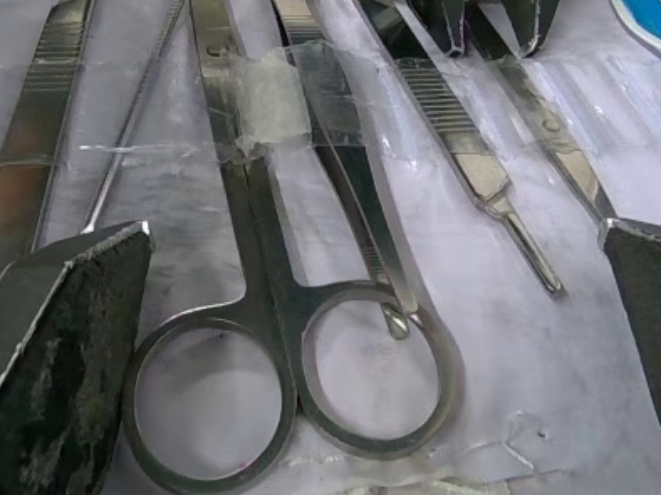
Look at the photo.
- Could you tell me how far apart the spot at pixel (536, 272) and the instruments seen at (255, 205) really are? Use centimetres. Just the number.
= 4.8
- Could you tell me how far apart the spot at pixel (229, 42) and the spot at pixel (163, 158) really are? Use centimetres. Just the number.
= 3.9
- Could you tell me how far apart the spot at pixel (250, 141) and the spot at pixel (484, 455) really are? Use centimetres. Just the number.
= 6.7
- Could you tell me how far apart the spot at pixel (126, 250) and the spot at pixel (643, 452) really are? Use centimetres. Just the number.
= 7.4
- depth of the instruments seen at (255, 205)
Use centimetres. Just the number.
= 11.3
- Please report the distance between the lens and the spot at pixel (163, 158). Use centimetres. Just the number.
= 11.9
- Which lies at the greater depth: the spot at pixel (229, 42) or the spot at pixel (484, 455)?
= spot at pixel (229, 42)
